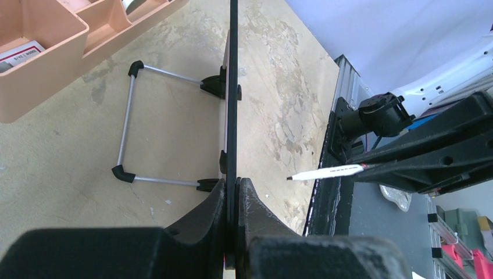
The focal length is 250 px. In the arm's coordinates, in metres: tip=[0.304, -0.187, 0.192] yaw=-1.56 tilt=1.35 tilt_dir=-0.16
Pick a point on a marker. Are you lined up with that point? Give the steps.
Marker: at (341, 171)
Going straight down, the gripper lands at: (146, 222)
Offset right in the image ≈ 0.132 m
Offset up in the image ≈ 0.041 m
Image right, in the arm's axes = (cos(yaw), sin(yaw)) = (cos(-1.56), sin(-1.56)) = (0.011, -1.000)
Image up, in the arm's axes = (-sin(yaw), cos(yaw)) = (1.000, 0.011)
Move = offset right × image right + offset up × image up = 0.132 × (0.011, -1.000) + 0.041 × (1.000, 0.011) = (0.042, -0.132) m
Goal = tip + move = (0.304, -0.187) + (0.042, -0.132) = (0.346, -0.319) m
Length of the move = √(0.042² + (-0.132)²) = 0.139 m
Lined up (within 0.02 m)? 0.139 ≥ 0.02, so no
